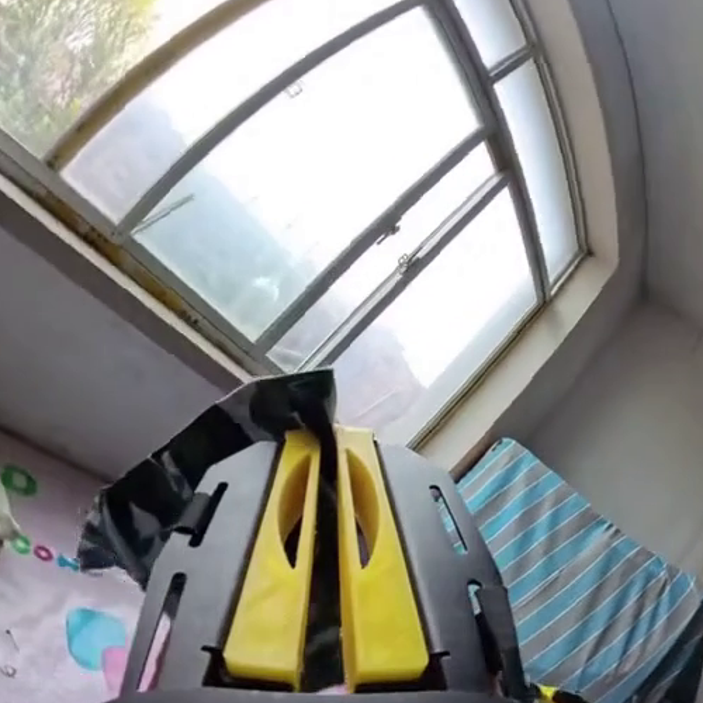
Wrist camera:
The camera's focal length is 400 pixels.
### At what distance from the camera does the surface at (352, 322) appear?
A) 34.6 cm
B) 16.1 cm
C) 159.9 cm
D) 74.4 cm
C)

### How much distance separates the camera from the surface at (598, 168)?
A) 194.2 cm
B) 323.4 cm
A)

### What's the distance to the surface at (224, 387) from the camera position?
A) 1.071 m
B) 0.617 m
A)

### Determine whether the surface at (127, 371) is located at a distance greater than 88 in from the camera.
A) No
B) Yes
A)

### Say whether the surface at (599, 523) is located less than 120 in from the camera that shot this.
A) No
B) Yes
B)

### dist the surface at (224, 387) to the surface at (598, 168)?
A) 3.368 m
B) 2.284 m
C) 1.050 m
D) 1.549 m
B)

